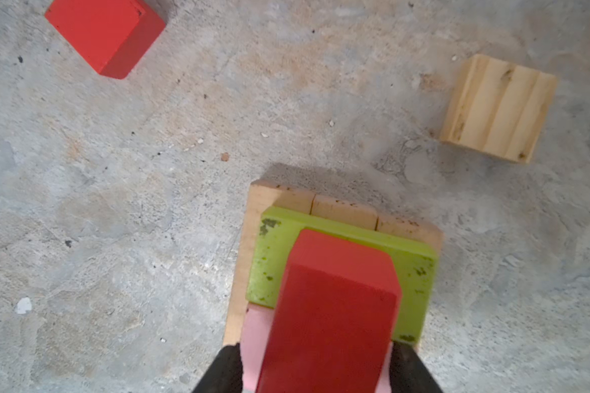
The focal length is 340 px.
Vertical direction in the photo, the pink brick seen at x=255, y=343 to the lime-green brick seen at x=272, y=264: up.
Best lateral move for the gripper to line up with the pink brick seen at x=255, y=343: left.
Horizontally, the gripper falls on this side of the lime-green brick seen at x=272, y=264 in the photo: right
